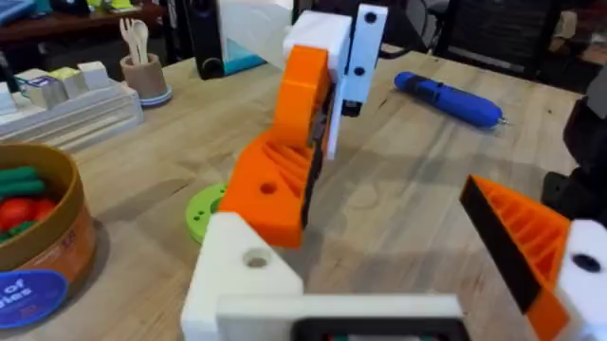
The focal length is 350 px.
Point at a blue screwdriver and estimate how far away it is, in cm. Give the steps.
Location: (462, 104)
Endpoints: (397, 75), (506, 124)
Size in pixels = √((506 − 397)² + (124 − 75)²) = 120 px
True size ≈ 21.4 cm
Distance from the camera = focal length × true size / size in pixels = 350 × 21.4 / 120 = 62.4 cm
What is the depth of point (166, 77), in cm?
66.9
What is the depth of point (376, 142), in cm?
53.6
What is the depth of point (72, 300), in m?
0.299
